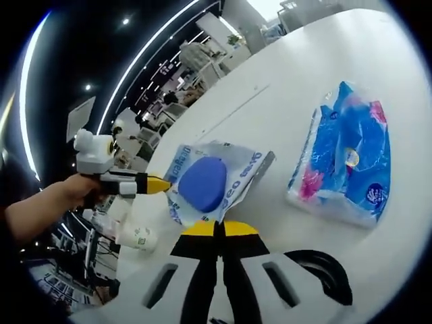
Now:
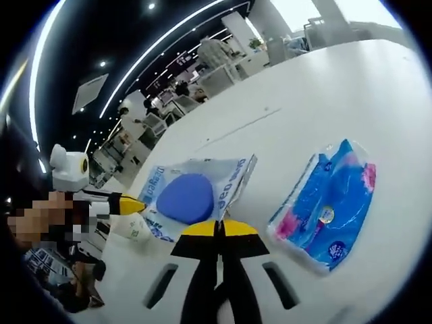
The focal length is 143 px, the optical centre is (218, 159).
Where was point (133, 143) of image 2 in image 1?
[132, 160]
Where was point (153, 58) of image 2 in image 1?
[137, 73]
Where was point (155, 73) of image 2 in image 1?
[141, 87]
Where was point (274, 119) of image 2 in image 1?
[266, 95]
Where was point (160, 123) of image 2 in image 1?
[154, 136]
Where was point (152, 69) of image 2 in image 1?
[138, 84]
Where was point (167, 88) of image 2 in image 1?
[155, 100]
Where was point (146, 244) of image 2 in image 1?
[154, 252]
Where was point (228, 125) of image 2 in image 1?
[221, 113]
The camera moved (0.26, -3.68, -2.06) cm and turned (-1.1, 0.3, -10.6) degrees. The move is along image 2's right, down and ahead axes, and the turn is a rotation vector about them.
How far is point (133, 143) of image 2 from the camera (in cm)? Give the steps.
Match in image 1: (132, 160)
Lens distortion: too large to triangulate
Depth by eye ≈ 411.9 cm
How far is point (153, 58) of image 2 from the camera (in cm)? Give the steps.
Match in image 1: (137, 73)
Lens distortion: too large to triangulate
Depth by eye ≈ 364.5 cm
